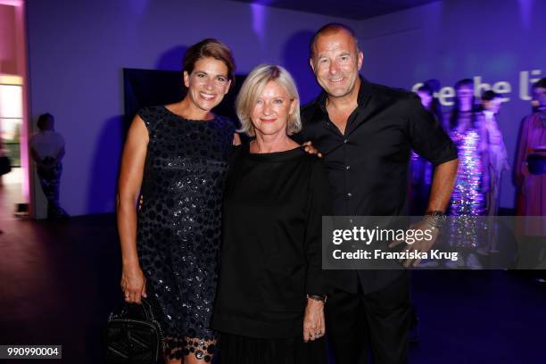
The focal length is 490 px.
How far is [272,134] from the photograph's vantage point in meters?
1.85

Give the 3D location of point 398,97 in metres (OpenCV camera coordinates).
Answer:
(0.53, -0.36, 2.06)

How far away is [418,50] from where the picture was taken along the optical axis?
938 cm

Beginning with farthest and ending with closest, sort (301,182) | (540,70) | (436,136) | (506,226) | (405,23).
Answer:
(405,23)
(540,70)
(506,226)
(436,136)
(301,182)

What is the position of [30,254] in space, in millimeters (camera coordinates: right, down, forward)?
(-2807, 843, 5668)

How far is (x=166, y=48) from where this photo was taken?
338 inches

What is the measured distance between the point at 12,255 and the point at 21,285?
133 centimetres

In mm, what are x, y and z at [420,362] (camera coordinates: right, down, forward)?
(896, 1097, 2969)

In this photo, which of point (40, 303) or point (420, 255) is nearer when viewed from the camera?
point (420, 255)

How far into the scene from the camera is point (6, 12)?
33.3ft

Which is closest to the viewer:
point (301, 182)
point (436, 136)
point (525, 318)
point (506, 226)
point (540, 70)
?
point (301, 182)

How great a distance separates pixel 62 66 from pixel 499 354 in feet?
24.0

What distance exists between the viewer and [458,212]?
480 cm

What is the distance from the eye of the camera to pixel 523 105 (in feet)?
25.3

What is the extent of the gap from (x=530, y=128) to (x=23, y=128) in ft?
24.2

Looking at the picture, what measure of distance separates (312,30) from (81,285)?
7665 millimetres

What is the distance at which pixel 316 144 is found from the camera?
6.83 ft

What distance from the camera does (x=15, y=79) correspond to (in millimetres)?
12805

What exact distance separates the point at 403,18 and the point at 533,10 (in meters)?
2.64

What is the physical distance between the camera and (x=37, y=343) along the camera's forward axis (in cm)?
323

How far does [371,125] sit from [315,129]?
0.24 m

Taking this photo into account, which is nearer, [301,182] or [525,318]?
[301,182]

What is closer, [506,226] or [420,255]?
[420,255]
